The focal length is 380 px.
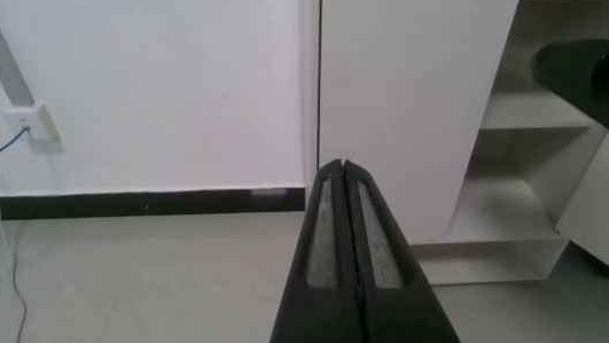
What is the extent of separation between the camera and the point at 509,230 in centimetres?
63.1

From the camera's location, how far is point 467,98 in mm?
453

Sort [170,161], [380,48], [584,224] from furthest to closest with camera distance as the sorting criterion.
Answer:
[170,161], [584,224], [380,48]

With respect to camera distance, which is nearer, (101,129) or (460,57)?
(460,57)

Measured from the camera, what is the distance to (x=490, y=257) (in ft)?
2.304

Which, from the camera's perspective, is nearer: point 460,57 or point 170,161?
point 460,57

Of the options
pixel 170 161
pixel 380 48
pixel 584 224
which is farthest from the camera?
pixel 170 161

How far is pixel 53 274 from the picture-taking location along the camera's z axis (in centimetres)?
67.0

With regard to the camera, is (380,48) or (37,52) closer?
(380,48)

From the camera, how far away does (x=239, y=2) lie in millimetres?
585

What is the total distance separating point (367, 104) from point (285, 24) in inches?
9.56

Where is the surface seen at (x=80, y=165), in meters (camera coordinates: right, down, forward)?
(-0.419, -0.010, 0.706)

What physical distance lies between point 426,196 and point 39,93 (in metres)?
0.647

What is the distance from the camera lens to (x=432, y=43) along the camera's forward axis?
41.2 centimetres

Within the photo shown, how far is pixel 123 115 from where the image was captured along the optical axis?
662mm

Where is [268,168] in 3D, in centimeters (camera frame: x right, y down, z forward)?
(-7.0, -0.6, 73.5)

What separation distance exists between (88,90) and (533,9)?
2.422 feet

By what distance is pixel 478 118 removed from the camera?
0.471 metres

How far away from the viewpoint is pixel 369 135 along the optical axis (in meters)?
0.471

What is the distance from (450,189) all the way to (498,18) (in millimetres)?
232

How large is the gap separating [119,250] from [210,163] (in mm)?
238

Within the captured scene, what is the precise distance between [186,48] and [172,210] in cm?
31.7

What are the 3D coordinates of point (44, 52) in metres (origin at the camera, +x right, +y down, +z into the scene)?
(-0.411, -0.188, 0.603)
